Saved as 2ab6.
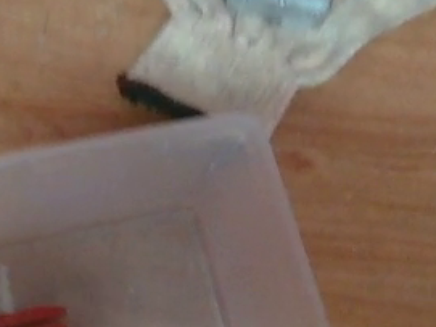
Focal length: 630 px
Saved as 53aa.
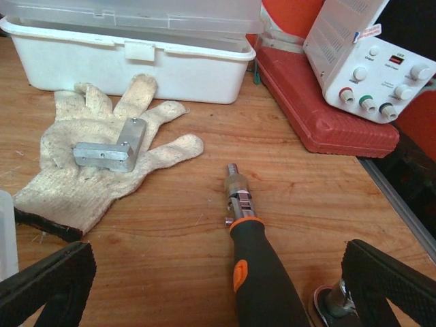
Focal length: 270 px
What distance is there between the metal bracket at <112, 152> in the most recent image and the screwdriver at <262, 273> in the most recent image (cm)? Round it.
Somewhere around 15 cm.
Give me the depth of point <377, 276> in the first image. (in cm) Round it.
27 cm or so.
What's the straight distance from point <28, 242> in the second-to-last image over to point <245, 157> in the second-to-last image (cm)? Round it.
The distance is about 9 cm.
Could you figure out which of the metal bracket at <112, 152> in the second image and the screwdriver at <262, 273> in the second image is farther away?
It would be the metal bracket.
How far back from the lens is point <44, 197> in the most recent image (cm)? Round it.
About 19 cm from the camera.
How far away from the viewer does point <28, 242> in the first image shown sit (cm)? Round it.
It's roughly 24 cm from the lens.
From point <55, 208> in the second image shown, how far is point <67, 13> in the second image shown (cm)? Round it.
roughly 19 cm
